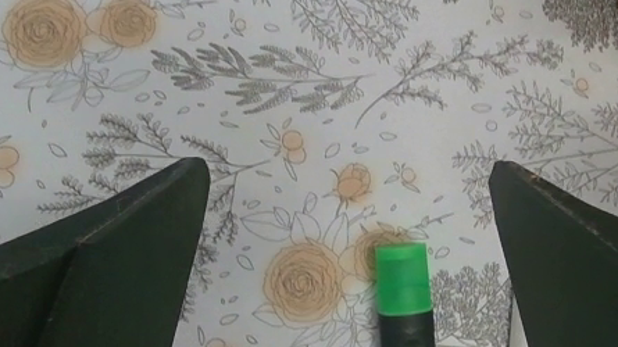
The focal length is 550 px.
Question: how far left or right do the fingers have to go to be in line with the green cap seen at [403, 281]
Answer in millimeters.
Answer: 26mm right

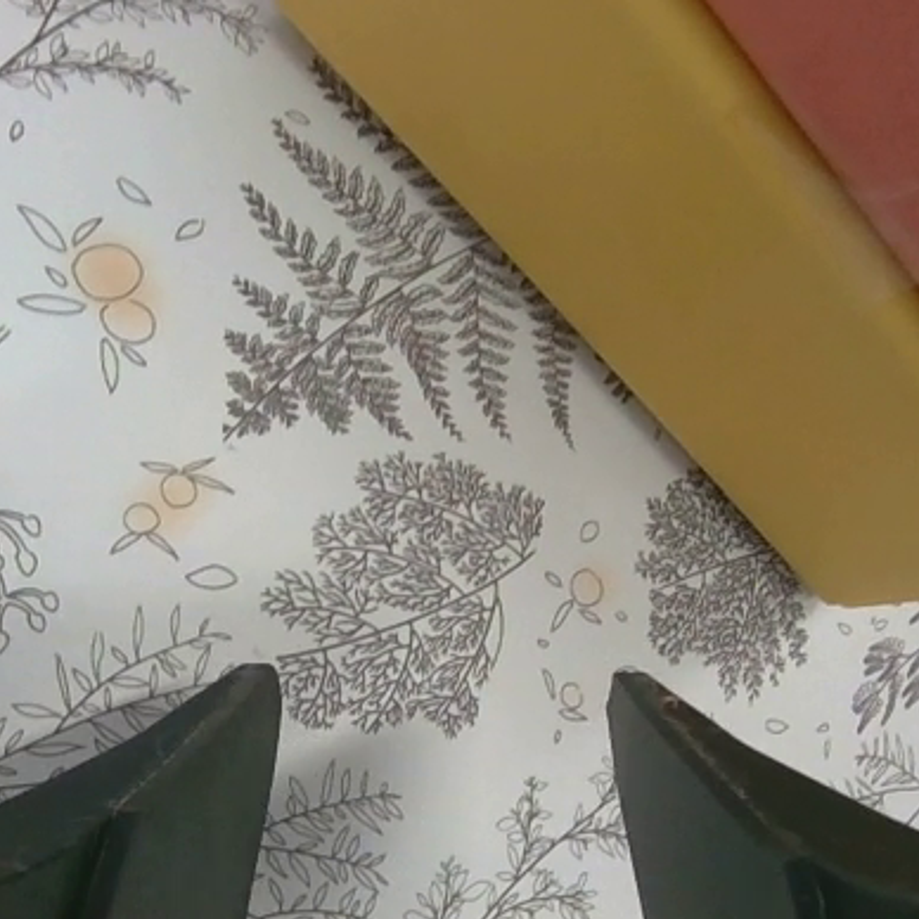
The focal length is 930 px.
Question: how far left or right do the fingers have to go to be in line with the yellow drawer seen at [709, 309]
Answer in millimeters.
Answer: 54mm right

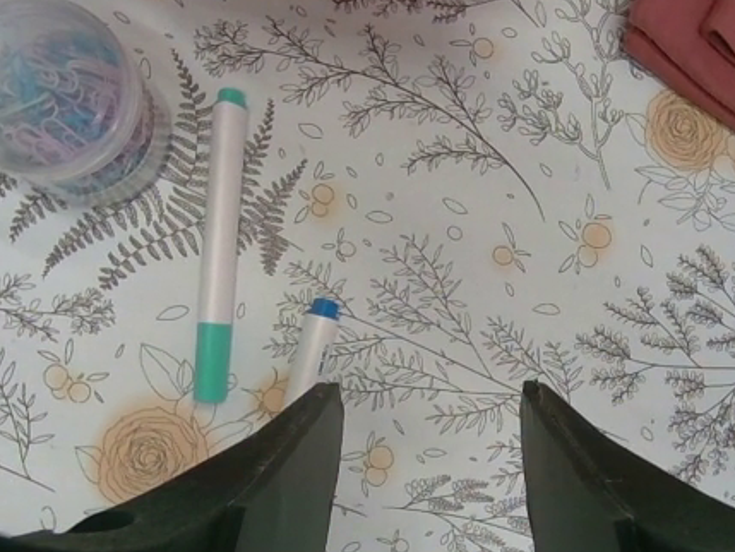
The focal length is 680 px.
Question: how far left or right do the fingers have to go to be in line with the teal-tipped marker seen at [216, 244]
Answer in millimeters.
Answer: 84mm left

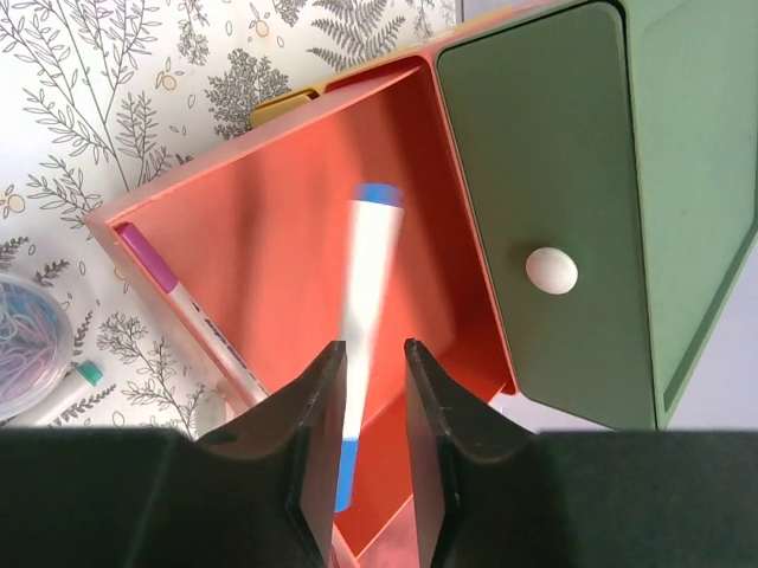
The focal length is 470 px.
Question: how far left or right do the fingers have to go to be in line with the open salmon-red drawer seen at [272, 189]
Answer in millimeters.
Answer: 49mm left

